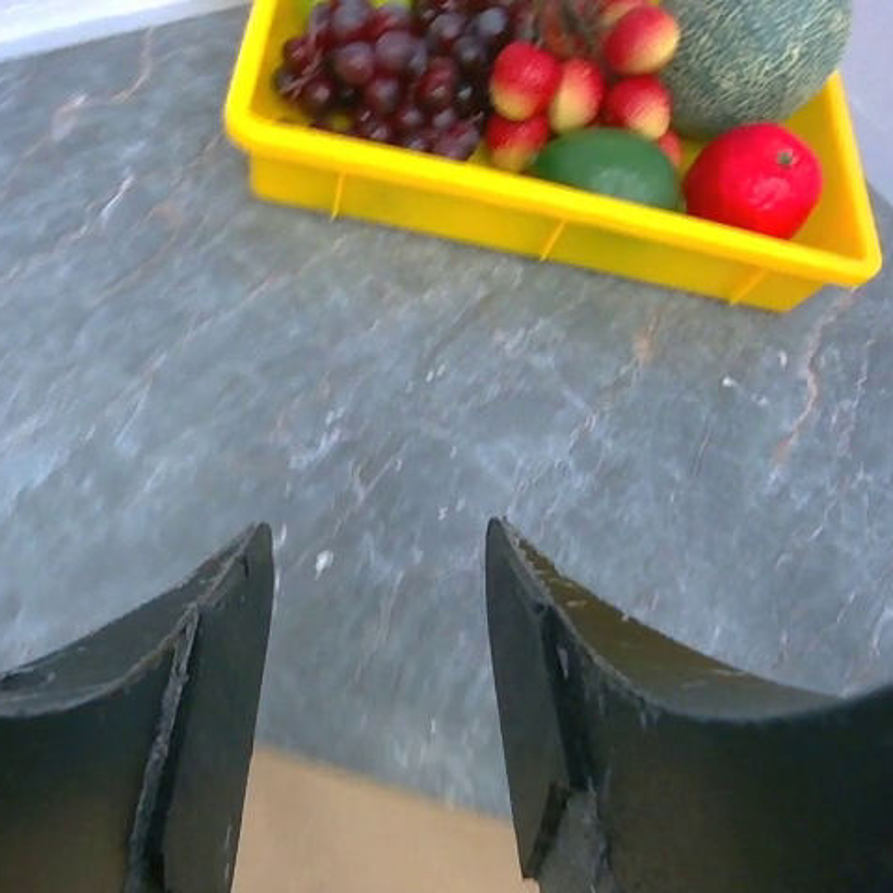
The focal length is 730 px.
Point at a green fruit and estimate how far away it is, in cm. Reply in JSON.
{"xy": [613, 162], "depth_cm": 40.3}
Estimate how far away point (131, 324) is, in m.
0.372
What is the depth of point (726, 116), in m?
0.446
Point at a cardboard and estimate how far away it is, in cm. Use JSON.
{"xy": [324, 828], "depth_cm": 22.0}
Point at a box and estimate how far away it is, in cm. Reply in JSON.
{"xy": [335, 175], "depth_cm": 38.5}
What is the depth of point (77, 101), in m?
0.421
